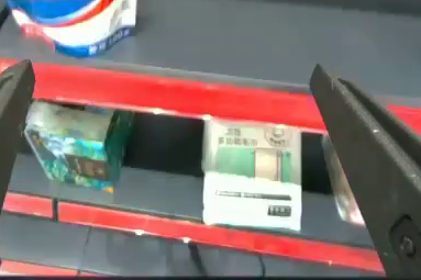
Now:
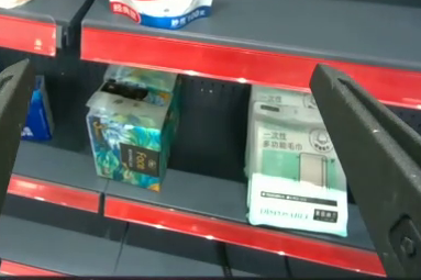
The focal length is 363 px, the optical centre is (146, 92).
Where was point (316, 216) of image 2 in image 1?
[270, 212]
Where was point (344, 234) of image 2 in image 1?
[297, 228]
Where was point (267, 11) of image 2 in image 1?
[204, 23]
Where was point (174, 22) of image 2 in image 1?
[92, 49]
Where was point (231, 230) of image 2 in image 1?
[186, 229]
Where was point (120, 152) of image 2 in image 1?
[66, 161]
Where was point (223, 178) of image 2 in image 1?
[180, 173]
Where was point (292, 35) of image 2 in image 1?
[228, 58]
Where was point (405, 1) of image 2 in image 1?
[359, 0]
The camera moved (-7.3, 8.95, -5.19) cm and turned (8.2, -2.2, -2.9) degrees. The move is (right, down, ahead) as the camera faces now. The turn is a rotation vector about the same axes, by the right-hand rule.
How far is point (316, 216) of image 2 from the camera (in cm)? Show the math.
Match in image 1: (270, 212)
Lens distortion: small
With the camera's turn undone = (270, 212) rotated by (-8.2, 2.2, 2.9) degrees = (286, 282)
Disparity in y = 282 - 216 = 66 px
Pixels from centre = 282 - 92 = 190 px
Depth = (focal length · move down - pixels from centre · move ahead) / disparity = (363 · 8.95 - 190 · (-5.19)) / 66 = (3248.85 - (-986.1)) / 66 = 4234.95 / 66 = 64.2 cm
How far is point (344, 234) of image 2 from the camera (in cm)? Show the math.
Match in image 1: (297, 228)
Lens distortion: small
With the camera's turn undone = (297, 228) rotated by (-8.2, 2.2, 2.9) degrees = (316, 303)
Disparity in y = 303 - 234 = 69 px
Pixels from centre = 303 - 92 = 211 px
Depth = (focal length · move down - pixels from centre · move ahead) / disparity = (363 · 8.95 - 211 · (-5.19)) / 69 = (3248.85 - (-1095.09)) / 69 = 4343.94 / 69 = 63.0 cm
